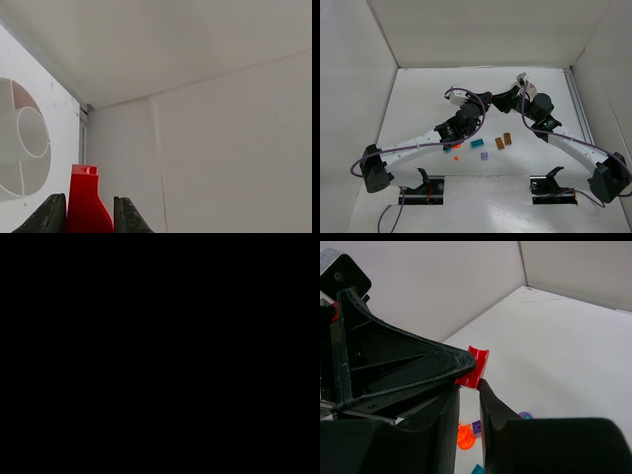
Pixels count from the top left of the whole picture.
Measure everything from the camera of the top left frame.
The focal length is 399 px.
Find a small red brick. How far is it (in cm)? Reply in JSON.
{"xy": [84, 217], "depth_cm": 14.5}
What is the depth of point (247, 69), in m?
0.836
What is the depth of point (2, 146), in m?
0.454
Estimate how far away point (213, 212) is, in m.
0.748
